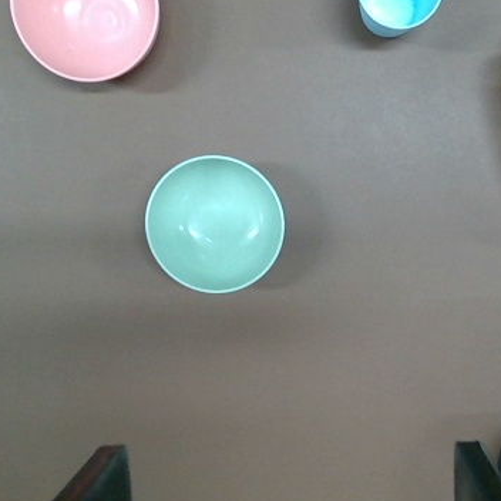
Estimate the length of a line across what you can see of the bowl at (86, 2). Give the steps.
Actual span ~ 13.1 cm
Edge pixels: (10, 4), (158, 4)
Span in pixels = 158 - 10 = 148 px
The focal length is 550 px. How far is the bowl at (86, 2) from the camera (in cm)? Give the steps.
Distance from the camera = focal length * actual span / span in pixels = 550 * 13.1 / 148 = 48.7 cm
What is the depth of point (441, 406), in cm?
63.3
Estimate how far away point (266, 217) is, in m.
0.584
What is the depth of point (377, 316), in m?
0.614
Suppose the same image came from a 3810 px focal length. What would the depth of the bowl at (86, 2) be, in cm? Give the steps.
Distance from the camera = focal length * actual span / span in pixels = 3810 * 13.1 / 148 = 337.2 cm
